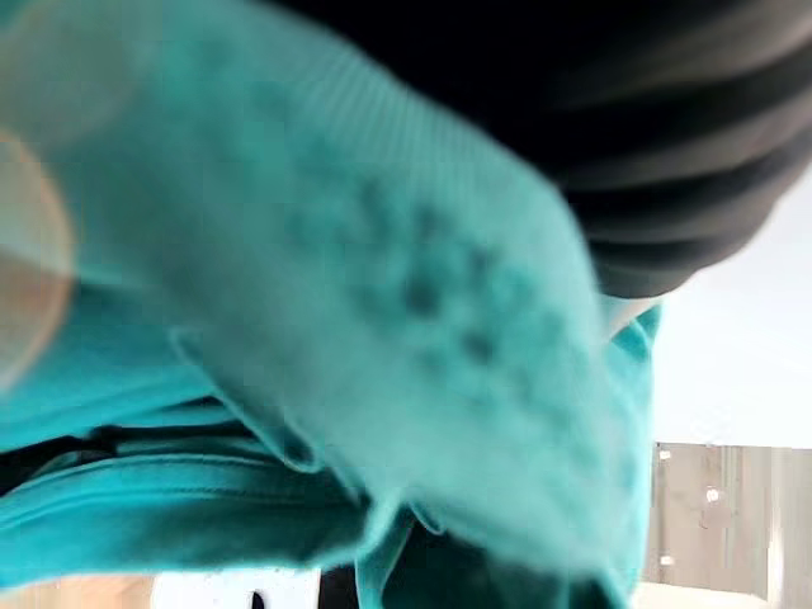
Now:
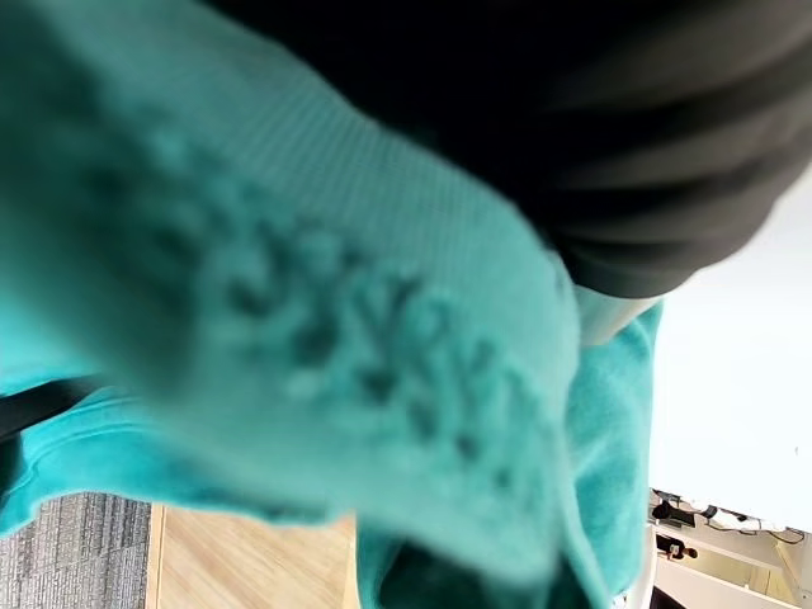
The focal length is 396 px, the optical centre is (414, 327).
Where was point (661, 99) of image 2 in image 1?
on the gripper
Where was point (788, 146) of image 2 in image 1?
on the gripper
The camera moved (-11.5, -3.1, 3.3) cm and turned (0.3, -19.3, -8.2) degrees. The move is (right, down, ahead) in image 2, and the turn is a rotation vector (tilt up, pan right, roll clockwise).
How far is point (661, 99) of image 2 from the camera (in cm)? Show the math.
Same point in image 1: it moves with the camera, so can't triangulate
Depth ≈ 6.1 cm
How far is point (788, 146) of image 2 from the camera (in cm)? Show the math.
Same point in image 1: it moves with the camera, so can't triangulate
Depth ≈ 6.7 cm
